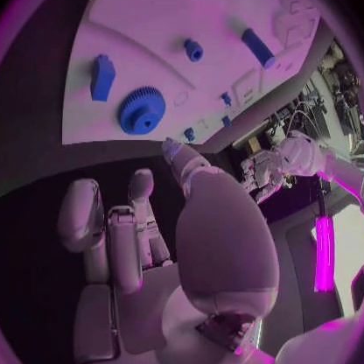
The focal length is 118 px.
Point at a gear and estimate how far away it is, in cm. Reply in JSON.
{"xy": [142, 109], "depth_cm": 11.9}
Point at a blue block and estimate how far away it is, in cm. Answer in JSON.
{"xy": [102, 78], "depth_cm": 5.6}
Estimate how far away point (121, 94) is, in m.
0.10
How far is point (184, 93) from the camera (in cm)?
14.5
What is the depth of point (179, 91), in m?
0.14
